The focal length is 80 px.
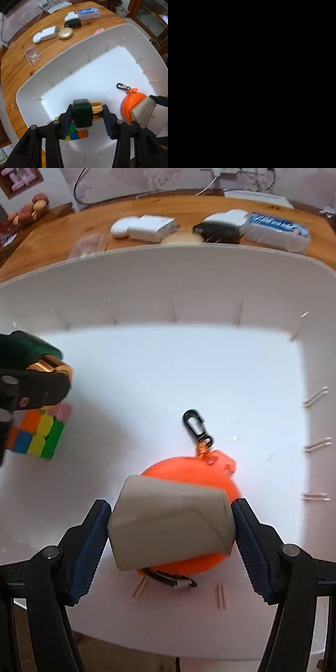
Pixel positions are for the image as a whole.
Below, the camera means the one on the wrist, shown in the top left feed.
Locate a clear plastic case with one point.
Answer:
(33, 55)

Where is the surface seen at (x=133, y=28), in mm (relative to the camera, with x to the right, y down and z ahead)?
(113, -133, 125)

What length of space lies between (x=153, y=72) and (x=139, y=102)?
9.9 centimetres

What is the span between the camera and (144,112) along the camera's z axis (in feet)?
0.352

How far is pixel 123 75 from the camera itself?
0.190 m

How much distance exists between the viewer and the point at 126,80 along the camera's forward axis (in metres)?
0.187

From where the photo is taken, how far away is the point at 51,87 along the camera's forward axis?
19.7cm

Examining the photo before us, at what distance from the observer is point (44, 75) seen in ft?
0.460

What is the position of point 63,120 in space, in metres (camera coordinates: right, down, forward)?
(-0.023, 0.040, 0.080)

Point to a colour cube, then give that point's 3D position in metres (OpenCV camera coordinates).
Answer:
(76, 134), at (-0.014, 0.094, 0.127)

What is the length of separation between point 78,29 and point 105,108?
26.3cm

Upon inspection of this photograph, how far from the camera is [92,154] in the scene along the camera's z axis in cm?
15.8

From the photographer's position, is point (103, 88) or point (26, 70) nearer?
point (103, 88)

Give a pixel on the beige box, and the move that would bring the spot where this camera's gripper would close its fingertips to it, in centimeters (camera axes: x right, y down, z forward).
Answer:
(144, 111), offset (10.4, 1.1, -2.1)

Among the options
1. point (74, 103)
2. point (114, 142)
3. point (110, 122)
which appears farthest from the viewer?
point (114, 142)

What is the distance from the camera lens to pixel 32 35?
0.254 metres

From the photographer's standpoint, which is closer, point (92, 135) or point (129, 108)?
point (129, 108)

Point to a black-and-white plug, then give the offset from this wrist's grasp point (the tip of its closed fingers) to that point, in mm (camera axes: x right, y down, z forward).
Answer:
(72, 20), offset (-49, -262, 84)

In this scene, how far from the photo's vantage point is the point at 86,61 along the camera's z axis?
19.2 cm

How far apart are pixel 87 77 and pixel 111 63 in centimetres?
7.5

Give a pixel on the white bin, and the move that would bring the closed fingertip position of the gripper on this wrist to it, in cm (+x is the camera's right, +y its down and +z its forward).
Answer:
[64,62], offset (-4.4, -8.0, 1.6)

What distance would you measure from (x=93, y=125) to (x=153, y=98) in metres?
0.153

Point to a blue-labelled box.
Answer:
(88,13)
